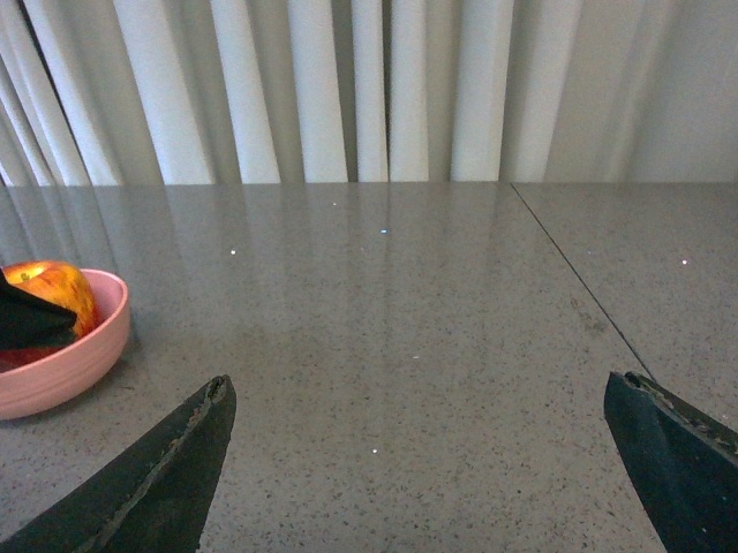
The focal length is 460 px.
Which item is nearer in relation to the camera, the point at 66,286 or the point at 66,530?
the point at 66,530

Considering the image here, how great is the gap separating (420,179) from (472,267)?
28.8cm

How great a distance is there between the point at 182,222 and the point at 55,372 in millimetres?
353

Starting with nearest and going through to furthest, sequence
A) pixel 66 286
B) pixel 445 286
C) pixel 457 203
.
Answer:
1. pixel 66 286
2. pixel 445 286
3. pixel 457 203

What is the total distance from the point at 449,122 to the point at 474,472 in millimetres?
562

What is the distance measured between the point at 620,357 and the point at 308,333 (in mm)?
246

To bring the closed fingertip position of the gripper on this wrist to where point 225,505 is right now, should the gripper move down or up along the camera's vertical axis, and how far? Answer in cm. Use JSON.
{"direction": "down", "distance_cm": 10.0}

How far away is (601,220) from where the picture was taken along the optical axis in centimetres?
57.1

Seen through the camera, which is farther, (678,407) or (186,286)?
(186,286)

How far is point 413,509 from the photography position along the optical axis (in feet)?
0.80

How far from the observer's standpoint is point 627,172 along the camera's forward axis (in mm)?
740

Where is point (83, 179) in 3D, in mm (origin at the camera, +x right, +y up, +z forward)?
(-465, 167, 740)

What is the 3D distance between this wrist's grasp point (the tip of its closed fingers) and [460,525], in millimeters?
175

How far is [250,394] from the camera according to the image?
0.32 meters

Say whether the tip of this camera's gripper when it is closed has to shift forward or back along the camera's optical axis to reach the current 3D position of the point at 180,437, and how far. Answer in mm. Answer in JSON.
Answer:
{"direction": "back", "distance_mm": 23}

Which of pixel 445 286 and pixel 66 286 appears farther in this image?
pixel 445 286

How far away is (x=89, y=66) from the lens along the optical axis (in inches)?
25.85

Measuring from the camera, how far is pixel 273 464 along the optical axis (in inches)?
10.69

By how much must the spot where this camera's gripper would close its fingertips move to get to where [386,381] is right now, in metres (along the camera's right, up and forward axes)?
(0.005, -0.049, 0.230)

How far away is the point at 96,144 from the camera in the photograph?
70.1 centimetres

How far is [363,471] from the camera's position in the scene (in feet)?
0.87

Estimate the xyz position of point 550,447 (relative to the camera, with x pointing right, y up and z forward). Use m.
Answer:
(0.110, -0.100, 0.276)

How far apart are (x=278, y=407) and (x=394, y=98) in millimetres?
499

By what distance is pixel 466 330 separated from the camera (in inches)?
15.03

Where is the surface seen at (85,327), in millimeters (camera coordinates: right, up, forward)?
(-204, -33, 328)

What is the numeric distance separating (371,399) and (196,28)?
59.9cm

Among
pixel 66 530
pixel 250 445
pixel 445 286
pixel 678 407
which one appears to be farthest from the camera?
pixel 445 286
